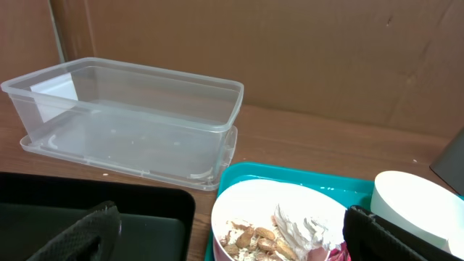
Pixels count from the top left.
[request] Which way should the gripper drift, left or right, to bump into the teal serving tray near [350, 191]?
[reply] right
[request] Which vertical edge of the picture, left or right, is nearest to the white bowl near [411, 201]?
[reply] right
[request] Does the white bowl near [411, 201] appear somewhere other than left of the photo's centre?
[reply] yes
